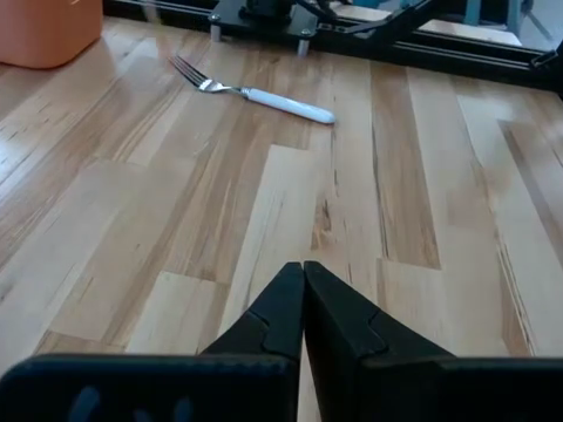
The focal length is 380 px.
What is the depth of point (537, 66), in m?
0.437
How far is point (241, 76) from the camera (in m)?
0.401
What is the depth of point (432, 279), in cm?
24.5
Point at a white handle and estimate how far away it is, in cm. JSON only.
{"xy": [296, 107], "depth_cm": 35.7}
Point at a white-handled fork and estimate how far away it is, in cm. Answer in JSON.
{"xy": [207, 86], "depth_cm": 37.8}
